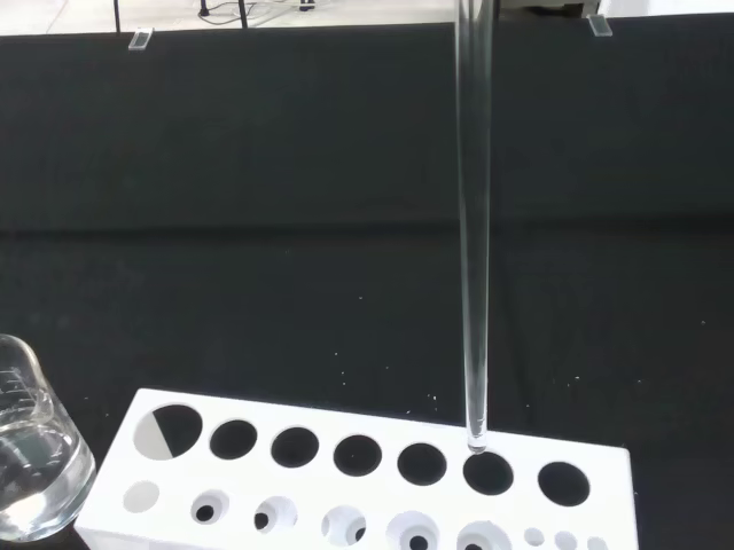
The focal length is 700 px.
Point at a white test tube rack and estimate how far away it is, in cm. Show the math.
Location: (345, 470)
Edges: (101, 469), (630, 469)
Apparent size = 630 - 101 = 529 px
Real size ≈ 22.9 cm
Distance from the camera = focal length × real size / apparent size = 700 × 22.9 / 529 = 30.3 cm
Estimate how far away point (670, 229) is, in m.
0.542
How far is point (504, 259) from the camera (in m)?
0.523
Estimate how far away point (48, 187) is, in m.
0.596
